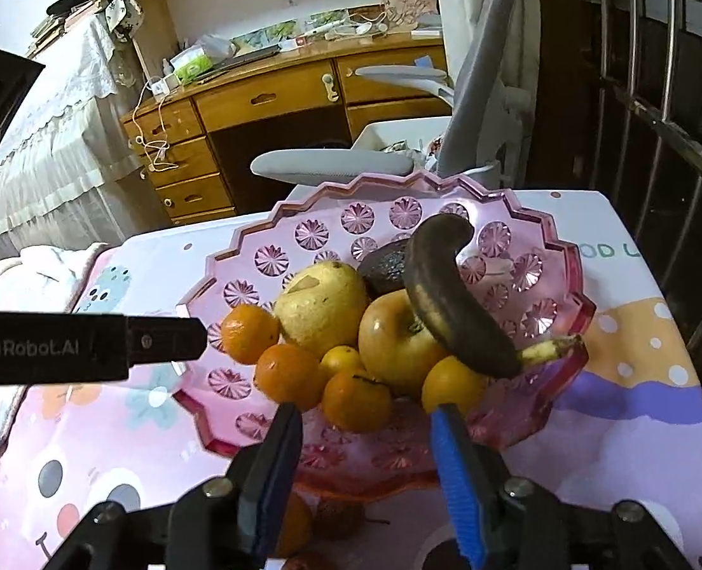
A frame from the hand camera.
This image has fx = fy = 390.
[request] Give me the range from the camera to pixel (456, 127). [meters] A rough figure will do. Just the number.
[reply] 0.49
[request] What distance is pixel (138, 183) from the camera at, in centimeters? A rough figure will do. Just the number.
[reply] 141
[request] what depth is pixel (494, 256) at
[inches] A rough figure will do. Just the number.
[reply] 11
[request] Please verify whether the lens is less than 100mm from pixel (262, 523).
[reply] Yes
